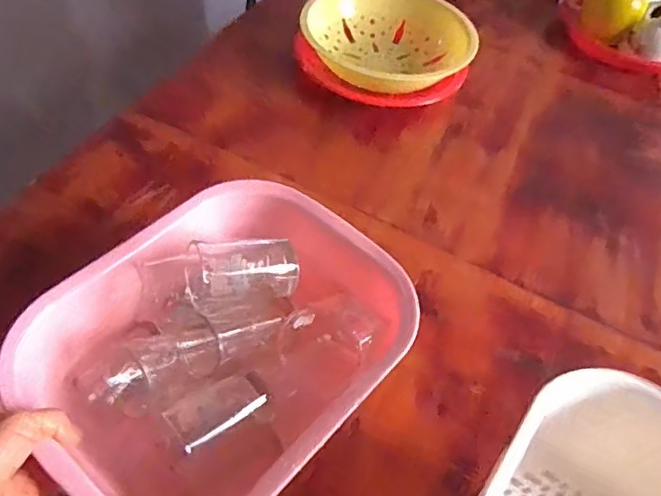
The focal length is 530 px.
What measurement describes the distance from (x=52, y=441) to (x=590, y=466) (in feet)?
1.321

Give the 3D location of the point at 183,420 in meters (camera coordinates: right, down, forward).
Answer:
(-0.115, 0.135, 0.397)

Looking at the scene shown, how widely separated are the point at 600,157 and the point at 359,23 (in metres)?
0.421

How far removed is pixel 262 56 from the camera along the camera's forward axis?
86.0cm

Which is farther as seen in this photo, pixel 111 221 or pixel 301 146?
pixel 301 146

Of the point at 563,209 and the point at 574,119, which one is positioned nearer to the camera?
the point at 563,209

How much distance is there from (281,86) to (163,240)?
0.420 metres

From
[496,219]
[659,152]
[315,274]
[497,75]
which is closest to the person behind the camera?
[315,274]

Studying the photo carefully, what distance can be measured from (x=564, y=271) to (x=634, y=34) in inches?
20.62

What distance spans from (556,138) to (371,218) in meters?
0.327

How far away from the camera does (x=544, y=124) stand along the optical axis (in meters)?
0.814

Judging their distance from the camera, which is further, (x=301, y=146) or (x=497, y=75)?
(x=497, y=75)

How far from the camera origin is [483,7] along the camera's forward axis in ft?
3.344

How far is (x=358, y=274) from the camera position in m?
0.531

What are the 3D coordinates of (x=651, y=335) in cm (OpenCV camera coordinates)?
(35.1, 9.8, 60.3)

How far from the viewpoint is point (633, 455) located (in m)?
0.406

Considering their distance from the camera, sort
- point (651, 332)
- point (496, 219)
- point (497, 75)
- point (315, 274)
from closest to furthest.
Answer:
point (315, 274) < point (651, 332) < point (496, 219) < point (497, 75)

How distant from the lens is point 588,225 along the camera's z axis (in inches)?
27.48

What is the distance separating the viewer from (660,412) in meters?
0.382

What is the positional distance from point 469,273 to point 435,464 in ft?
0.793

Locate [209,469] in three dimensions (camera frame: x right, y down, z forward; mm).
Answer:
(-99, 182, 414)

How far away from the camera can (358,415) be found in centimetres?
48.7

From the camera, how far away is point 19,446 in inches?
12.33
